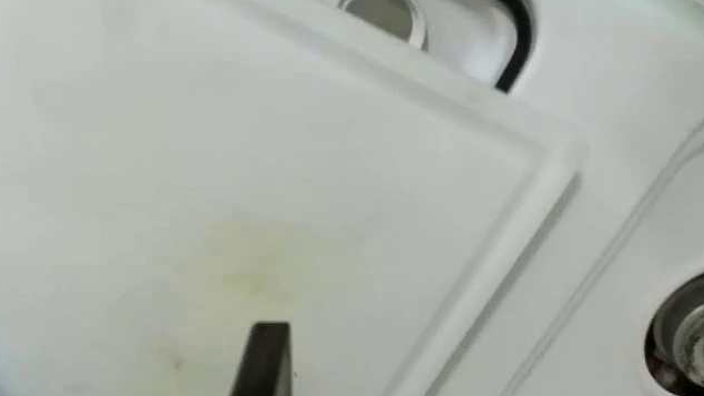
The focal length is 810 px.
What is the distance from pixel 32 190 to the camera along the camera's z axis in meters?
0.374

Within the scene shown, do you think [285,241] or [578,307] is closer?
[285,241]

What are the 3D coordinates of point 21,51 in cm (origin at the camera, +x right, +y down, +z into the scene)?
(-13.9, -6.1, 35.0)

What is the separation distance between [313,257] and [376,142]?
0.215ft

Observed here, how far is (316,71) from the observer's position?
0.364 meters

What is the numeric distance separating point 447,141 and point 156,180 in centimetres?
13.5

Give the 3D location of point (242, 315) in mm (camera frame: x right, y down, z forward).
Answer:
(-55, 60, 407)

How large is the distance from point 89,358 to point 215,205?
0.359ft

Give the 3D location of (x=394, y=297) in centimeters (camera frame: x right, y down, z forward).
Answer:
(2.1, 5.1, 41.2)

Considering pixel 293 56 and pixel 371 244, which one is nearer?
pixel 293 56

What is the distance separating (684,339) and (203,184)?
0.313 meters

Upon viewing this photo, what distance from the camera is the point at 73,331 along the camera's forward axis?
405mm

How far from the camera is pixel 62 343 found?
407 millimetres

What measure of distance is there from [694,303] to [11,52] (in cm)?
39.8

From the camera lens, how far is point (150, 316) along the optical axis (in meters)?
0.404

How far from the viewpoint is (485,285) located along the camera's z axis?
0.414 m

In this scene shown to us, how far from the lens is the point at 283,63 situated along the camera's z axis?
36.1 cm

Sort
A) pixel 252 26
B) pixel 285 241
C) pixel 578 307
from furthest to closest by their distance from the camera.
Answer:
pixel 578 307 → pixel 285 241 → pixel 252 26

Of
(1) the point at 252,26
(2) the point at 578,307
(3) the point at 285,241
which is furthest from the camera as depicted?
(2) the point at 578,307

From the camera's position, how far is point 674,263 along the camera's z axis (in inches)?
18.93

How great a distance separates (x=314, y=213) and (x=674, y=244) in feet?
0.735

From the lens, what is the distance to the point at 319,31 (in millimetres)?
359
